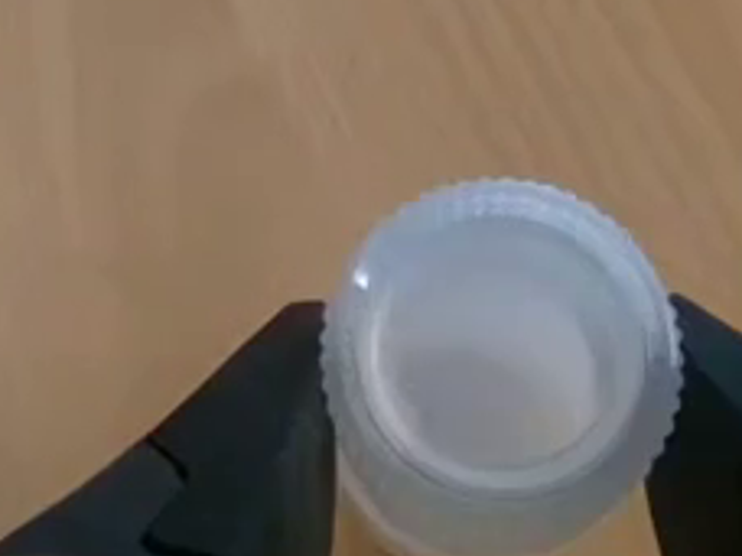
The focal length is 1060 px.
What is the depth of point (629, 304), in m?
0.091
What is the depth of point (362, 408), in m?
0.090
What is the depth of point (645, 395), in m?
0.090
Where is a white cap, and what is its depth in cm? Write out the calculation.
Position in the image: (502, 326)
Edge pixels: (341, 470), (650, 264)
Size in the image = √((650 − 341)² + (470 − 264)²) = 371 px
True size ≈ 3.2 cm
Distance = focal length × true size ÷ size in the image = 1060 × 3.2 ÷ 371 = 9.1 cm
